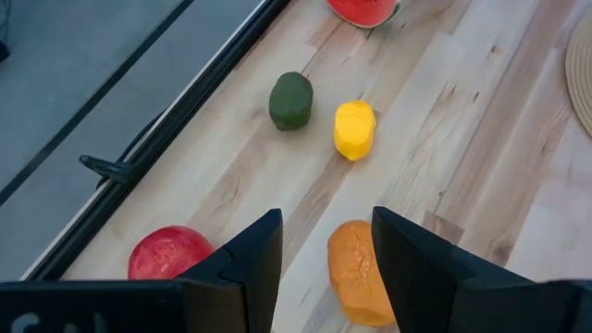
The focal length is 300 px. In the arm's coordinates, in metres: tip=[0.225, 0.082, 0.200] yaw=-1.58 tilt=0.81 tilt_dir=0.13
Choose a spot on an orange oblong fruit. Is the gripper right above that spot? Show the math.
Orange oblong fruit: at (354, 274)
Going straight down, the gripper lands at: (338, 274)
Error right in the image ≈ 0.013 m
Error up in the image ≈ 0.000 m
Image right, in the arm's axes = (cos(yaw), sin(yaw)) = (cos(-1.58), sin(-1.58)) = (-0.009, -1.000)
Image up, in the arm's axes = (-sin(yaw), cos(yaw)) = (1.000, -0.009)
Move = error right * image right + error up * image up = 0.013 * (-0.009, -1.000) + 0.000 * (1.000, -0.009) = (0.000, -0.013) m
New position = tip + move = (0.225, 0.082) + (0.000, -0.013) = (0.225, 0.069) m
Length of the move = sqrt(0.000^2 + (-0.013)^2) = 0.013 m
Lined up (within 0.02 m)? 0.013 < 0.02, so yes
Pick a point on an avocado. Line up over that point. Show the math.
Avocado: at (290, 98)
Going straight down, the gripper lands at: (338, 274)
Error right in the image ≈ -0.045 m
Error up in the image ≈ 0.195 m
Image right, in the arm's axes = (cos(yaw), sin(yaw)) = (cos(-1.58), sin(-1.58)) = (-0.009, -1.000)
Image up, in the arm's axes = (-sin(yaw), cos(yaw)) = (1.000, -0.009)
Move = error right * image right + error up * image up = -0.045 * (-0.009, -1.000) + 0.195 * (1.000, -0.009) = (0.195, 0.043) m
New position = tip + move = (0.225, 0.082) + (0.195, 0.043) = (0.420, 0.125) m
Length of the move = sqrt(0.195^2 + 0.043^2) = 0.200 m
Lined up already (within 0.02 m)? 0.200 >= 0.02, so no
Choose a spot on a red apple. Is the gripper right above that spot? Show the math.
Red apple: at (173, 248)
Going straight down, the gripper lands at: (338, 274)
Error right in the image ≈ -0.148 m
Error up in the image ≈ 0.023 m
Image right, in the arm's axes = (cos(yaw), sin(yaw)) = (cos(-1.58), sin(-1.58)) = (-0.009, -1.000)
Image up, in the arm's axes = (-sin(yaw), cos(yaw)) = (1.000, -0.009)
Move = error right * image right + error up * image up = -0.148 * (-0.009, -1.000) + 0.023 * (1.000, -0.009) = (0.024, 0.148) m
New position = tip + move = (0.225, 0.082) + (0.024, 0.148) = (0.249, 0.230) m
Length of the move = sqrt(0.024^2 + 0.148^2) = 0.150 m
Lined up (within 0.02 m)? 0.150 >= 0.02, so no
